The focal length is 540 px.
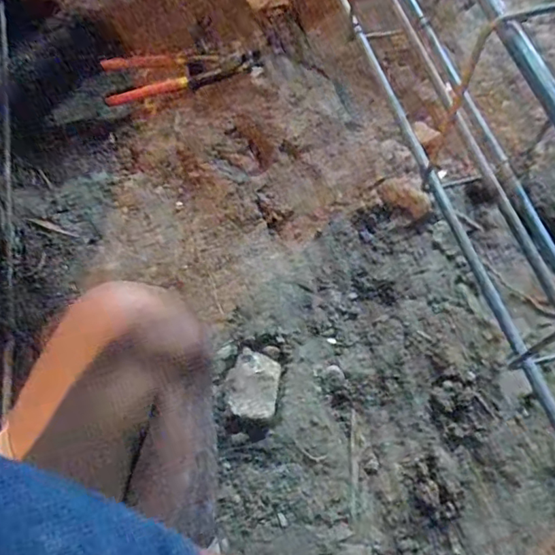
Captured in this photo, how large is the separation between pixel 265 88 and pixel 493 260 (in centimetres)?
40.5

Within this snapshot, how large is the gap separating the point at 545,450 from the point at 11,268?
70.0cm

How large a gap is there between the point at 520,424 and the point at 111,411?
451 mm

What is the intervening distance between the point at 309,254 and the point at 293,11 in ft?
1.480

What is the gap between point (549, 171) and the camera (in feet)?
2.310

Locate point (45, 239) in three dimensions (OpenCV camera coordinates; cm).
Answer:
(-31.4, -5.2, 73.1)

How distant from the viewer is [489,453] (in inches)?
23.75

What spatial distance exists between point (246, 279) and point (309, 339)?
4.32 inches

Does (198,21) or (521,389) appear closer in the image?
(521,389)

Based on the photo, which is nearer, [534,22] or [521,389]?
[521,389]

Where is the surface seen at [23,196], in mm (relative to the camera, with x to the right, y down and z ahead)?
(-364, -116, 774)

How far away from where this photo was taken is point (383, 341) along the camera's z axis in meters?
0.656

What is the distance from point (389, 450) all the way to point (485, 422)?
0.374ft

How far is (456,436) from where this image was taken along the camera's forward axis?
0.616 meters

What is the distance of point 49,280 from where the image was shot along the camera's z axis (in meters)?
0.724

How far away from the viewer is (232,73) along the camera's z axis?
2.665ft

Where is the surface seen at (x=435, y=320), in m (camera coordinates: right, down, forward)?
(0.194, 0.053, 0.662)

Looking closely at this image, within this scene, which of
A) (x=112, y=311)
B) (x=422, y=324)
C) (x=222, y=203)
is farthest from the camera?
(x=222, y=203)

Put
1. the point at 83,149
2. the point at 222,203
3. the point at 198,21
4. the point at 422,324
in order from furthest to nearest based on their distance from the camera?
the point at 198,21 > the point at 83,149 > the point at 222,203 > the point at 422,324

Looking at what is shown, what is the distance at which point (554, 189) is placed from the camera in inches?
27.51

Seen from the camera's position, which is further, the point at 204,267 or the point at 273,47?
the point at 273,47

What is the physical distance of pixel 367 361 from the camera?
0.648m

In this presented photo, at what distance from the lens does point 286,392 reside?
633 mm
